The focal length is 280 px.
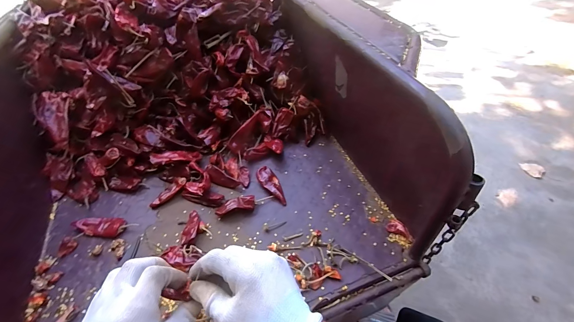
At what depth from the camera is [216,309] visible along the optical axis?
25.3cm

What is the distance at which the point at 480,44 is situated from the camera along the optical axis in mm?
1621

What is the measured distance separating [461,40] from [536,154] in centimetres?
91.7

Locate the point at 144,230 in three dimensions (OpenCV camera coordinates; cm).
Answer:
(-23.4, 11.4, 45.2)

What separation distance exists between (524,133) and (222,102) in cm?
125.0

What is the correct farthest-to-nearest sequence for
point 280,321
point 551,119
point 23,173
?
point 551,119 → point 23,173 → point 280,321

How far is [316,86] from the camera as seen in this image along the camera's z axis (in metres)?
0.58

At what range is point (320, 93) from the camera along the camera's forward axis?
571mm

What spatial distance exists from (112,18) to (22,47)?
187 mm

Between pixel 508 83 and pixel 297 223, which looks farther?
pixel 508 83

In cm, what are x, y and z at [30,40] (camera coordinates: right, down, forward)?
(-47.9, -22.5, 51.4)

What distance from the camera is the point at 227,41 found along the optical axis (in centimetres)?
57.7

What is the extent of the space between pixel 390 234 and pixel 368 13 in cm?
34.6

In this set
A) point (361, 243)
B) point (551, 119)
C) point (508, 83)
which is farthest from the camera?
point (508, 83)

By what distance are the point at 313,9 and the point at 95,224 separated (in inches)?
20.05

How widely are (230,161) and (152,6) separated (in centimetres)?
32.3

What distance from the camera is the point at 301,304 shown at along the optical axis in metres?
0.26

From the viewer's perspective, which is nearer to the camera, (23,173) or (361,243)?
(361,243)

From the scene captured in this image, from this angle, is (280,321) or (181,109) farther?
(181,109)

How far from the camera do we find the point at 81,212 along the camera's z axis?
0.49 metres

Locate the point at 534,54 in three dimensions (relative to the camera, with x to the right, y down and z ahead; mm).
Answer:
(1349, -584, 1504)

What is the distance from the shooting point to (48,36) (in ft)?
1.63

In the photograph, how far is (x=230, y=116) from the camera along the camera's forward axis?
0.53 m
